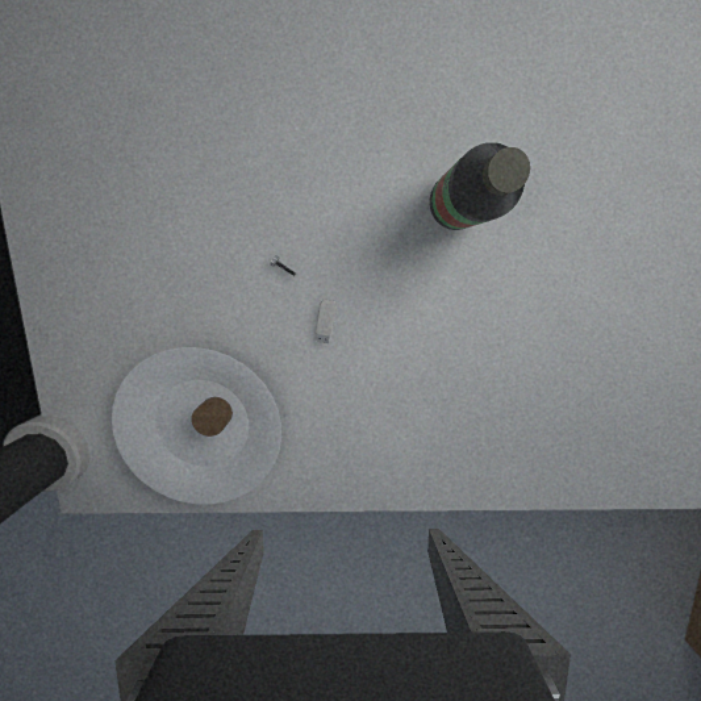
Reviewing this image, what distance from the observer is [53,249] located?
42.3 cm

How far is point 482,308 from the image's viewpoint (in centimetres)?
43.4

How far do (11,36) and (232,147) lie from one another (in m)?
0.23

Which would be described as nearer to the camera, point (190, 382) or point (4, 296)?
point (190, 382)

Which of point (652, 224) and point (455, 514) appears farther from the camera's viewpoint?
point (455, 514)

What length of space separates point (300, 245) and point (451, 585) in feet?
1.18

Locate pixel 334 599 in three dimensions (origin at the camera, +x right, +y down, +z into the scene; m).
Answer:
(-0.050, 0.801, 1.242)

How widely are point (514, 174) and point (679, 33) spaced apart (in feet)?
0.96

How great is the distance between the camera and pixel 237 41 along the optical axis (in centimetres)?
37.9

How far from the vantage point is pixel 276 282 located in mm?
429

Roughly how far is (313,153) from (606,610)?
1614mm

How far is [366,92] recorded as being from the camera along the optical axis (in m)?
0.39

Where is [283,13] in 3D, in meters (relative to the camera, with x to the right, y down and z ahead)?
(-0.064, -0.323, 0.373)

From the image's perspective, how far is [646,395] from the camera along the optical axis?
1.497 ft

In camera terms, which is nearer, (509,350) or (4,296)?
(509,350)

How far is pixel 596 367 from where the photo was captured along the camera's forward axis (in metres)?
0.45

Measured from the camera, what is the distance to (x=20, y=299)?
435mm
